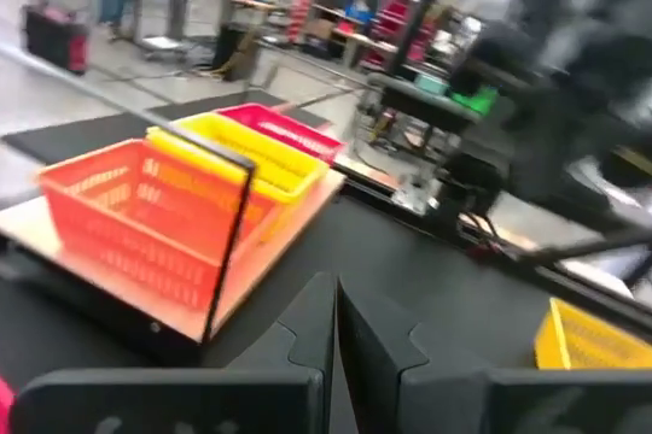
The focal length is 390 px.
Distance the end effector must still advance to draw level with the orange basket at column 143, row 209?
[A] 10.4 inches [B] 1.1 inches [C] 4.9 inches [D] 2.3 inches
A
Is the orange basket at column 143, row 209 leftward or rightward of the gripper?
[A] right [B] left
B
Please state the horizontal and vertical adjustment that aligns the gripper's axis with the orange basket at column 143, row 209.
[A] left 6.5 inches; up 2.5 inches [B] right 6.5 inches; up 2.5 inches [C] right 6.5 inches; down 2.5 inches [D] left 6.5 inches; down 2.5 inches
D
